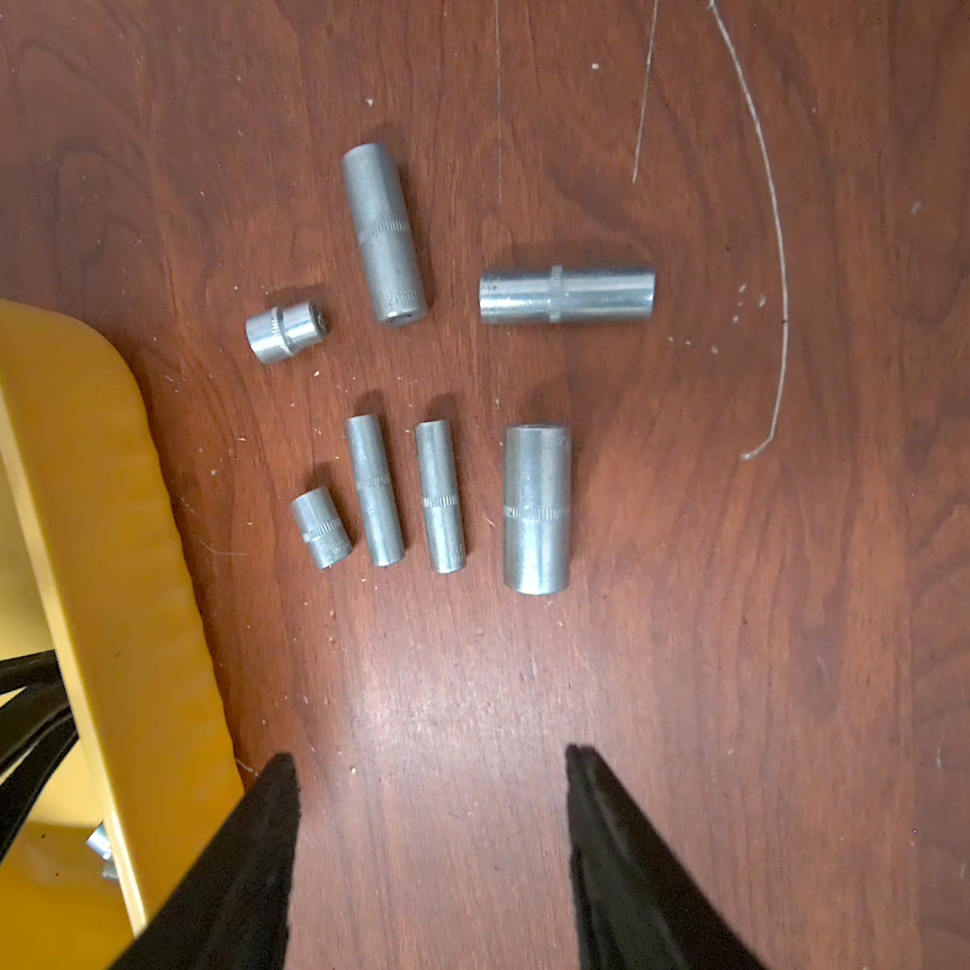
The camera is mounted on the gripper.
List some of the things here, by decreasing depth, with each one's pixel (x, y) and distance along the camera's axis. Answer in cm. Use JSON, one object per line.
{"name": "silver metal socket", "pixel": [323, 533], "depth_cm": 18.1}
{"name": "silver metal socket", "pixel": [370, 467], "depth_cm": 17.6}
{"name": "silver metal socket", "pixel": [276, 335], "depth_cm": 17.4}
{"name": "silver metal socket", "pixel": [442, 517], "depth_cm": 17.1}
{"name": "silver metal socket", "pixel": [382, 227], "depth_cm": 16.0}
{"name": "silver metal socket", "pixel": [537, 457], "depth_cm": 15.2}
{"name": "silver metal socket", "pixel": [558, 294], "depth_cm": 15.0}

